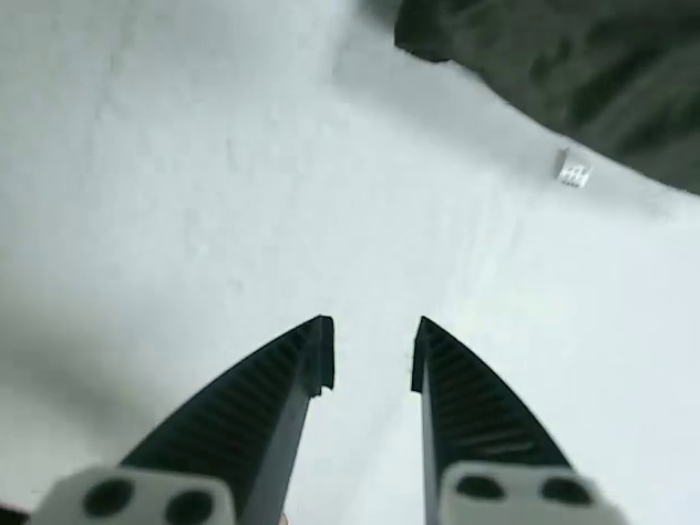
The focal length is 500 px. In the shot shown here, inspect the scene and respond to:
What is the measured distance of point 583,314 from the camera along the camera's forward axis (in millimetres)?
266

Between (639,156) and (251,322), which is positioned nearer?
(639,156)

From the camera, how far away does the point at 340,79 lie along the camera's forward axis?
0.227 meters

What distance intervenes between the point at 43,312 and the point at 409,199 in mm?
192

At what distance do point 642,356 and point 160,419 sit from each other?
26.3 centimetres

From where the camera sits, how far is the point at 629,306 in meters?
0.266

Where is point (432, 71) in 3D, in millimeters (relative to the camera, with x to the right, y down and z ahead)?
(37, -87, 228)

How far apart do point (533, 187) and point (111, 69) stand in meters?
0.202

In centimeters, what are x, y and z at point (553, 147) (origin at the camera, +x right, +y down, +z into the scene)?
(9.6, -5.4, 24.0)

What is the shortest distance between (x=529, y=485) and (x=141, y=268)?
218 millimetres

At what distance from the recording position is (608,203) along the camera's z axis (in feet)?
0.816

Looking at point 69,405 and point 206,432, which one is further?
point 69,405

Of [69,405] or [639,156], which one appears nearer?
[639,156]

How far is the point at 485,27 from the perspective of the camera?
0.182 meters

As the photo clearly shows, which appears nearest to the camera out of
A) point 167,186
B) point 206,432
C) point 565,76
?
point 206,432

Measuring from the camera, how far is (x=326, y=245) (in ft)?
0.816

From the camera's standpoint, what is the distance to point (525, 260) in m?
0.256

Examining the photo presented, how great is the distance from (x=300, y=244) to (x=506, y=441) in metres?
0.173

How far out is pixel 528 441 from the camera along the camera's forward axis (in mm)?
89

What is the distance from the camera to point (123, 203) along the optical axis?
0.783ft

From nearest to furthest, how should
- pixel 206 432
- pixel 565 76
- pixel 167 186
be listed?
pixel 206 432 < pixel 565 76 < pixel 167 186

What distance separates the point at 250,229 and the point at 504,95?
129mm

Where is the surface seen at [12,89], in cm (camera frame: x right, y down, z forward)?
(-15.3, -7.9, 22.5)
